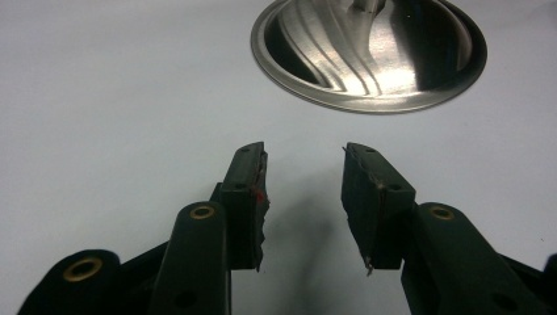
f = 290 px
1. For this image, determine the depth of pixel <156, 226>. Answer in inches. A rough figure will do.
roughly 5in
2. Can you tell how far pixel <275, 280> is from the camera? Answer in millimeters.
roughly 102mm
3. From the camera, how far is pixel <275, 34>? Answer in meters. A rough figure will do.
roughly 0.18m
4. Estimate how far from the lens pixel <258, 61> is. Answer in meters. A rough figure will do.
roughly 0.17m
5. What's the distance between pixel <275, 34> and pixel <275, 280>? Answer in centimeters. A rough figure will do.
roughly 15cm
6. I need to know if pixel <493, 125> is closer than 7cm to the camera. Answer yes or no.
no
